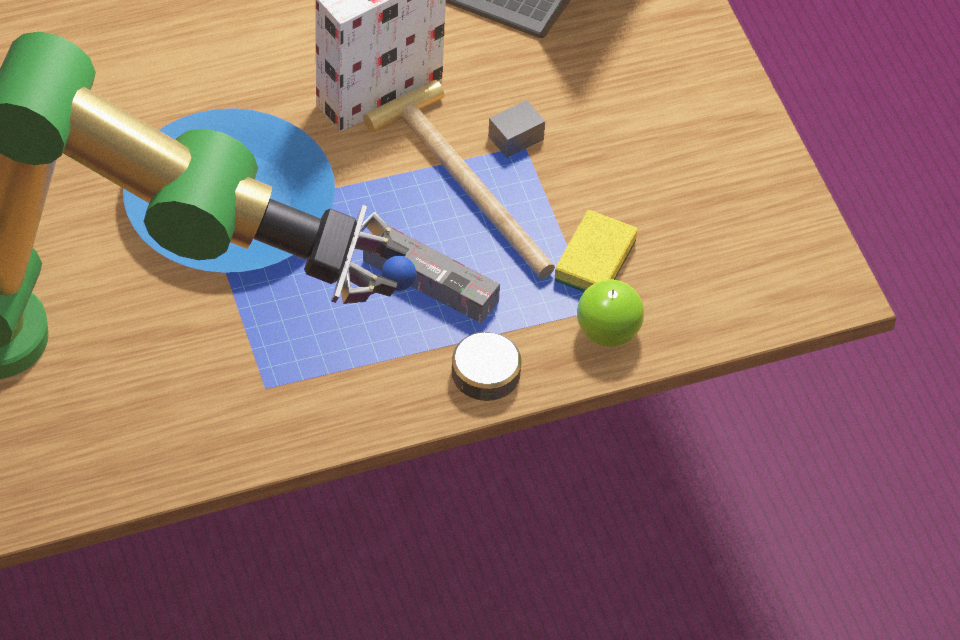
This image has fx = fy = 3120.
Looking through the camera, the spot at pixel (266,122) is about 13.3 feet away.
The hammer at pixel (457,168) appears at a camera distance of 13.2 feet.
The image puts the ball at pixel (399,272) at a depth of 11.6 feet.
Straight-line distance, the hammer at pixel (457,168) to the block at pixel (516,128): 0.3 feet.
Relative to the camera, the spot at pixel (431,59) sits at a depth of 13.4 feet.
